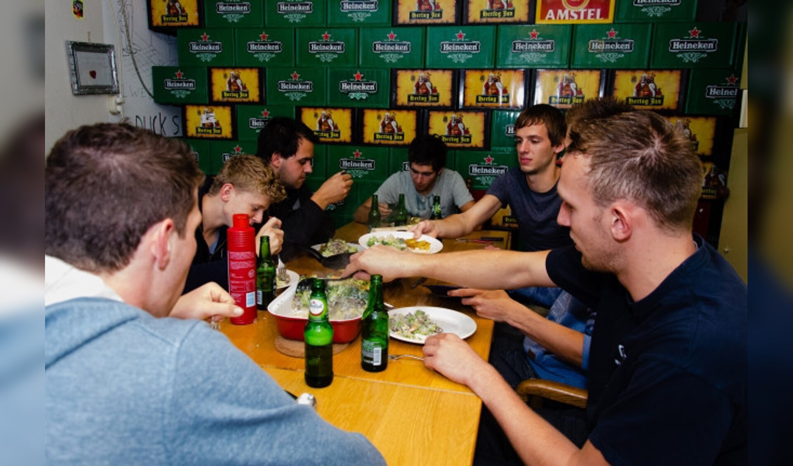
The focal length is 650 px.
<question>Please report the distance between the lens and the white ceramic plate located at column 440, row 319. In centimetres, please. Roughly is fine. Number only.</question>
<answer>174</answer>
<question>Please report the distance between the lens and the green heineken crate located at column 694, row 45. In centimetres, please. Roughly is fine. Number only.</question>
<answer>308</answer>
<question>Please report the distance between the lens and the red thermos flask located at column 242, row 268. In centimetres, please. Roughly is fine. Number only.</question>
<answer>159</answer>
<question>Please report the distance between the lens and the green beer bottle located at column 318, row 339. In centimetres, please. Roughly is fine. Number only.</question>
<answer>138</answer>
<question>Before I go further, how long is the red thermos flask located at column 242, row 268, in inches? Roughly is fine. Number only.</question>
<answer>11</answer>
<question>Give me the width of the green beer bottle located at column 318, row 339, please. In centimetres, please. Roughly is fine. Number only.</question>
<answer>6</answer>
